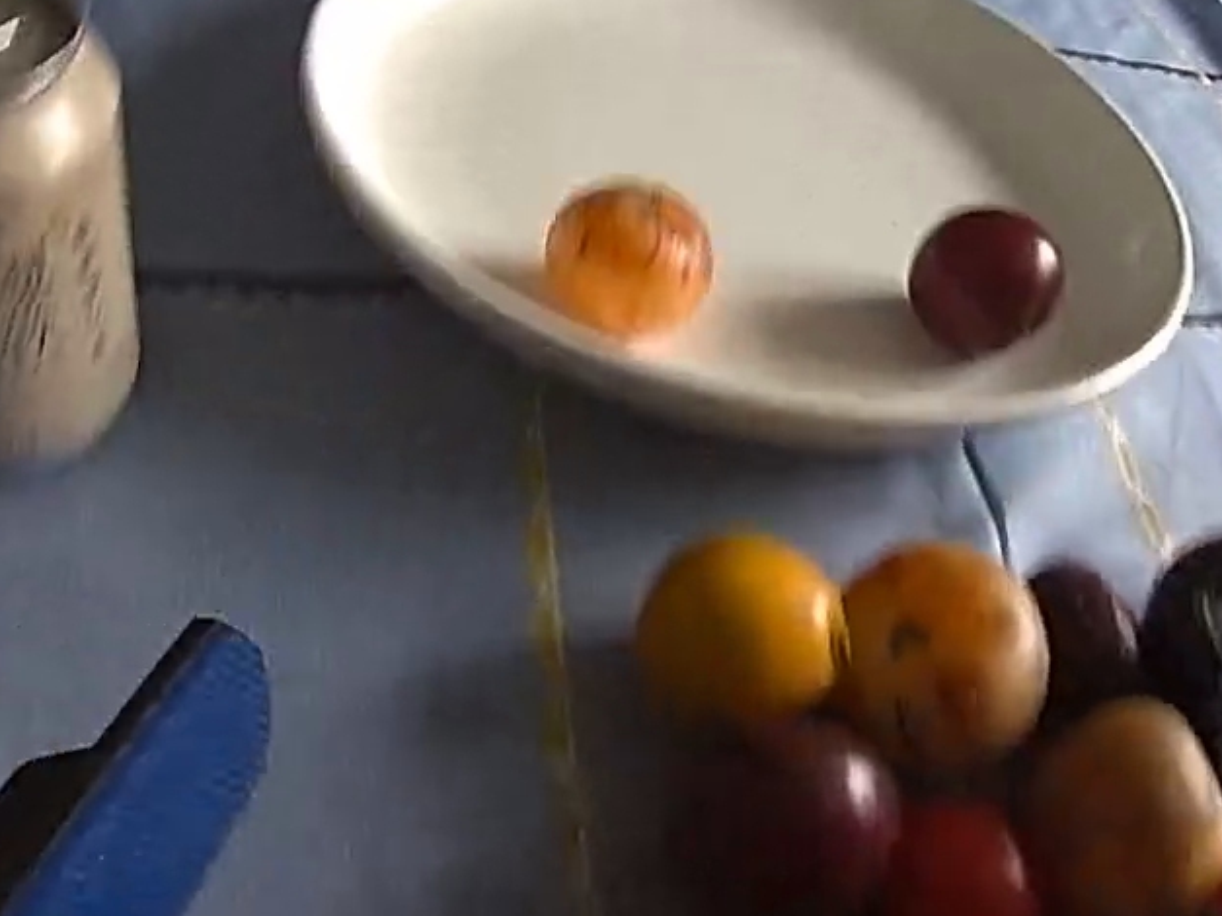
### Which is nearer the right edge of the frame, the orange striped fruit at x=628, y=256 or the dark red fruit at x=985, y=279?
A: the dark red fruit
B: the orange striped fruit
A

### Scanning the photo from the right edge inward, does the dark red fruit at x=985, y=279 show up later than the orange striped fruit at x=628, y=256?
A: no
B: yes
A

